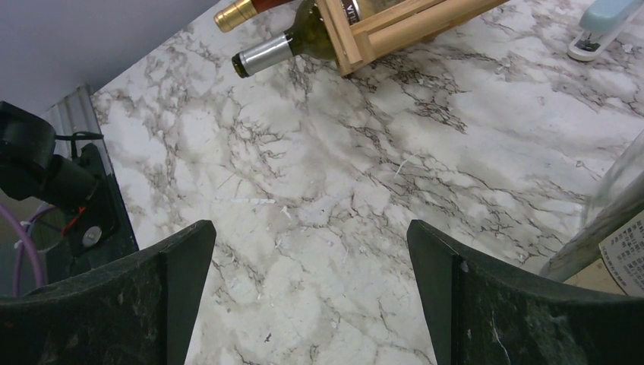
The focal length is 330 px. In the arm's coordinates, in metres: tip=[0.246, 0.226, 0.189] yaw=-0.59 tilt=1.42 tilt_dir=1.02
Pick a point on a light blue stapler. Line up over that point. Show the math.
Light blue stapler: pixel (609, 14)
Going straight down, the gripper lands at: (374, 303)
Error right in the picture ≈ 0.250 m
Error up in the picture ≈ 0.230 m
Picture right, in the arm's axes = (cos(yaw), sin(yaw)) = (cos(-0.59), sin(-0.59)) = (0.831, -0.556)
Picture up, in the arm's axes = (-sin(yaw), cos(yaw)) = (0.556, 0.831)
Move = error right · picture right + error up · picture up = 0.250 · (0.831, -0.556) + 0.230 · (0.556, 0.831) = (0.336, 0.052) m
Goal = tip + move = (0.246, 0.226) + (0.336, 0.052) = (0.582, 0.278) m
Length of the move = √(0.336² + 0.052²) = 0.340 m
Lined up to begin with (within 0.02 m)? 0.340 ≥ 0.02, so no
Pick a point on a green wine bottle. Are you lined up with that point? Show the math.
Green wine bottle: pixel (304, 39)
Going straight down, the gripper lands at: (374, 303)
Error right in the picture ≈ -0.039 m
Error up in the picture ≈ 0.261 m
Picture right, in the arm's axes = (cos(yaw), sin(yaw)) = (cos(-0.59), sin(-0.59)) = (0.831, -0.556)
Picture up, in the arm's axes = (-sin(yaw), cos(yaw)) = (0.556, 0.831)
Move = error right · picture right + error up · picture up = -0.039 · (0.831, -0.556) + 0.261 · (0.556, 0.831) = (0.113, 0.239) m
Goal = tip + move = (0.246, 0.226) + (0.113, 0.239) = (0.359, 0.465) m
Length of the move = √(0.113² + 0.239²) = 0.264 m
Lined up (within 0.02 m)? 0.264 ≥ 0.02, so no
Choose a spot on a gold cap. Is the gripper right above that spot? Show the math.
Gold cap: pixel (228, 22)
Going straight down, the gripper lands at: (374, 303)
Error right in the picture ≈ -0.161 m
Error up in the picture ≈ 0.376 m
Picture right, in the arm's axes = (cos(yaw), sin(yaw)) = (cos(-0.59), sin(-0.59)) = (0.831, -0.556)
Picture up, in the arm's axes = (-sin(yaw), cos(yaw)) = (0.556, 0.831)
Move = error right · picture right + error up · picture up = -0.161 · (0.831, -0.556) + 0.376 · (0.556, 0.831) = (0.075, 0.402) m
Goal = tip + move = (0.246, 0.226) + (0.075, 0.402) = (0.321, 0.628) m
Length of the move = √(0.075² + 0.402²) = 0.409 m
Lined up (within 0.02 m)? 0.409 ≥ 0.02, so no
